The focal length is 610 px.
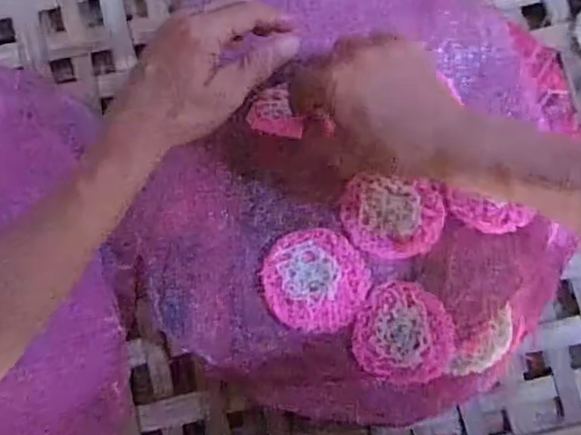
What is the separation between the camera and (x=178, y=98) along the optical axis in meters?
0.389

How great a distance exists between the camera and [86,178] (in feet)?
1.284

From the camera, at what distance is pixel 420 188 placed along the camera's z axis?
481 millimetres

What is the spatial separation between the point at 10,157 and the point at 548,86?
0.448 metres

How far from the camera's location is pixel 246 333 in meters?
0.472

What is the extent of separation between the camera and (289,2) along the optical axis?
1.653 feet

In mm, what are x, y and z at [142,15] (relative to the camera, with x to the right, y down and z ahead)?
(-126, -172, 522)

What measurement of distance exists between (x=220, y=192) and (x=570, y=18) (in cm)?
33.6

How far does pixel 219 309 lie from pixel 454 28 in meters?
0.297

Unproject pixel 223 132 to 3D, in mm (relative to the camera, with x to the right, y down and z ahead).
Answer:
(-52, -66, 479)

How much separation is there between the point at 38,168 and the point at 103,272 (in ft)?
0.325

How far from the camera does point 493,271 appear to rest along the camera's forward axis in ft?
1.569

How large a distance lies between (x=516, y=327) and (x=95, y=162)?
345mm

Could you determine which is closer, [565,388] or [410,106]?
[410,106]

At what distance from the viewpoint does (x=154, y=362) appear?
501mm

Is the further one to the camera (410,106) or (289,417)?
(289,417)

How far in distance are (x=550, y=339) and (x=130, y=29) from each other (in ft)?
1.444

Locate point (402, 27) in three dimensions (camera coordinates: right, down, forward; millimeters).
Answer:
(92, -156, 497)

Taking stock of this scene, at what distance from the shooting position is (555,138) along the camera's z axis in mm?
363

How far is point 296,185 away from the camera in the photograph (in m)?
0.479

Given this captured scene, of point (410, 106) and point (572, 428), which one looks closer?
point (410, 106)
